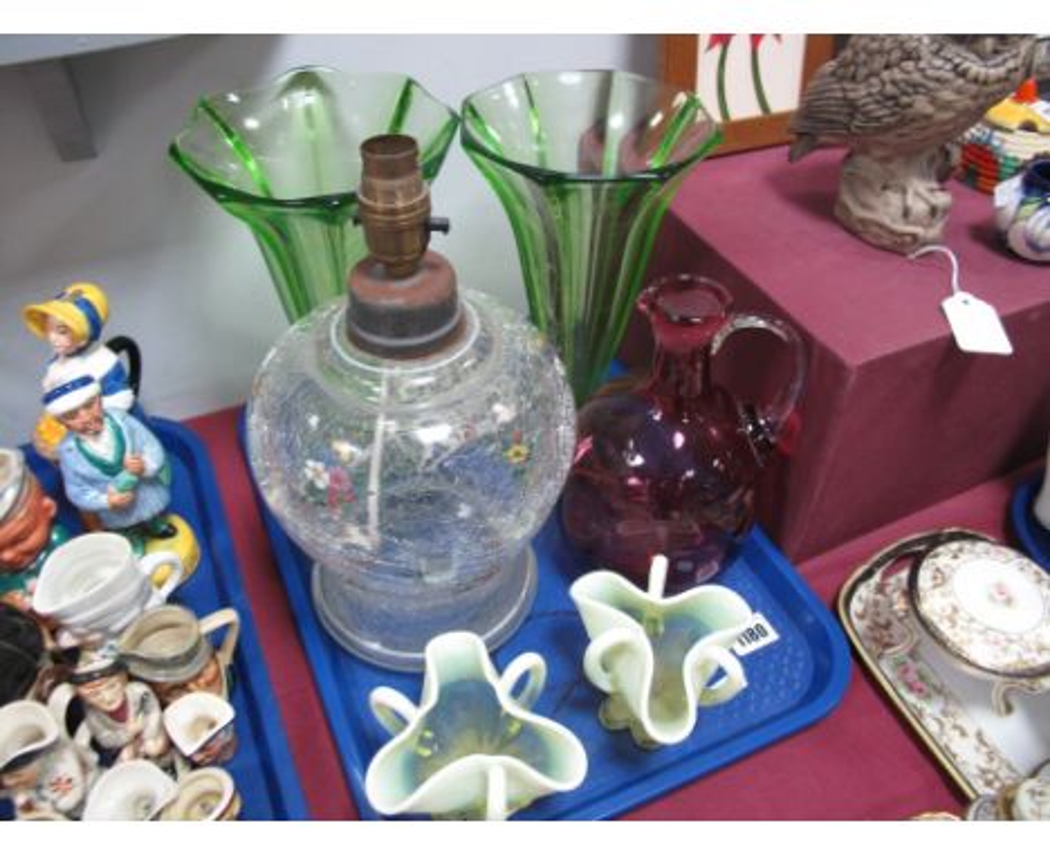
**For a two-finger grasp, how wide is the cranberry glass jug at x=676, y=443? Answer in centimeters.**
12.4 cm

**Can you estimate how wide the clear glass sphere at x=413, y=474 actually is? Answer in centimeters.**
18.1 cm

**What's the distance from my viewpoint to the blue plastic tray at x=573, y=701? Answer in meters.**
0.838 m

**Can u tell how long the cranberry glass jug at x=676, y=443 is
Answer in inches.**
7.7 in

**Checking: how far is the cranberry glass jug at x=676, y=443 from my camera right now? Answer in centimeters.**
86.4 cm

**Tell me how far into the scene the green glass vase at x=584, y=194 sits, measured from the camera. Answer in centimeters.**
82.3 cm

